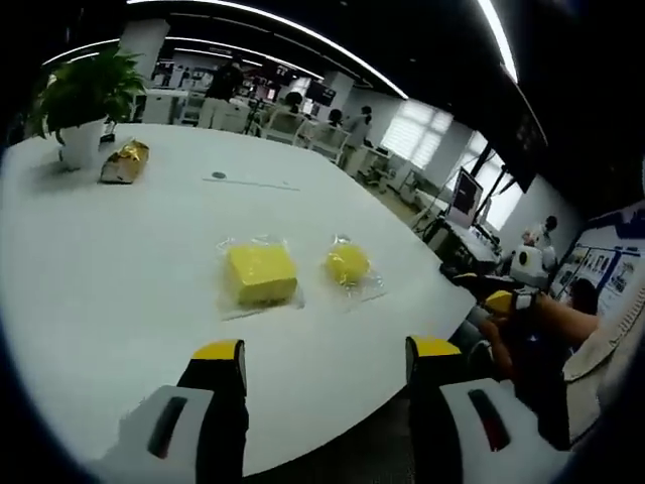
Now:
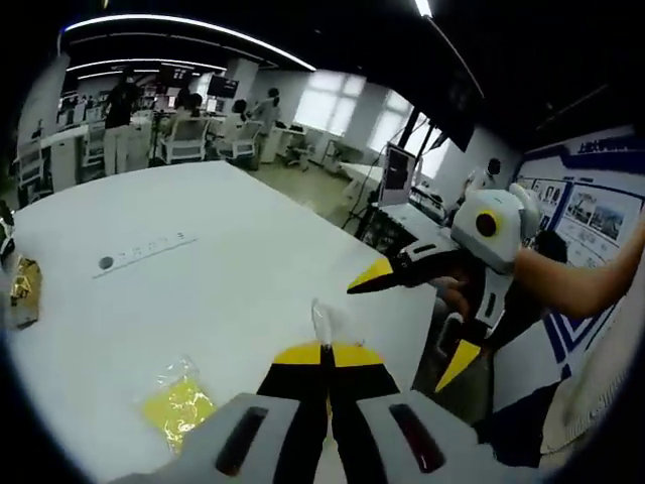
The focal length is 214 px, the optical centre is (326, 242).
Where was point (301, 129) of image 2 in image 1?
[386, 153]
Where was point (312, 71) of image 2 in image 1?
[404, 98]
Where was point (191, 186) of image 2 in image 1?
[293, 159]
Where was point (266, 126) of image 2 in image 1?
[354, 139]
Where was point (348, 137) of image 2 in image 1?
[428, 171]
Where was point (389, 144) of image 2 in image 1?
[462, 169]
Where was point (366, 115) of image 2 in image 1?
[448, 153]
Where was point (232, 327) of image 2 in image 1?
[315, 245]
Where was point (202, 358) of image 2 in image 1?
[285, 252]
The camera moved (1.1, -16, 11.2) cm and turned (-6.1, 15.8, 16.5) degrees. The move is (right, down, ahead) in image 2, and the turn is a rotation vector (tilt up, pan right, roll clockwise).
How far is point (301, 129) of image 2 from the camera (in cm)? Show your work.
Same point in image 1: (386, 153)
Lens distortion: too large to triangulate
Depth ≈ 460.7 cm
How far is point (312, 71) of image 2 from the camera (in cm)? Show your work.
Same point in image 1: (404, 98)
Lens distortion: too large to triangulate
Depth ≈ 430.3 cm
